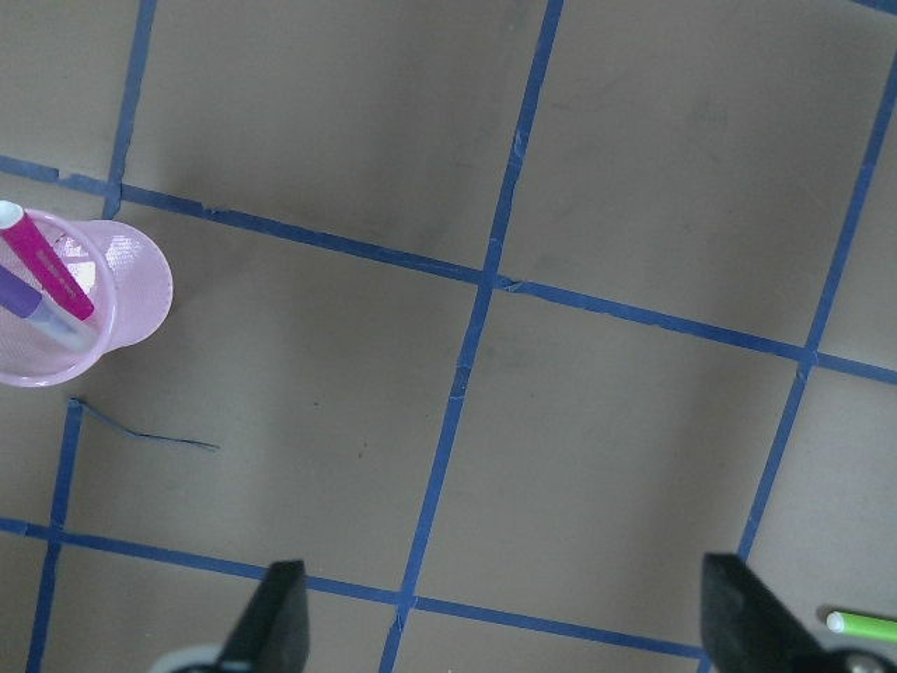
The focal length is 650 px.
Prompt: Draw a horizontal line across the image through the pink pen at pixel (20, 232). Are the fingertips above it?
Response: no

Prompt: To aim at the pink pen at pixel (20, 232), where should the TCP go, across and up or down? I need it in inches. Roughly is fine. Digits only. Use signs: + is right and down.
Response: (-9, -4)

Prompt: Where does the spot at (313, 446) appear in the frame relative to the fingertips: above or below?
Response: above

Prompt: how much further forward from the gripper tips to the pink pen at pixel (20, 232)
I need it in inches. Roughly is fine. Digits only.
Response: 6

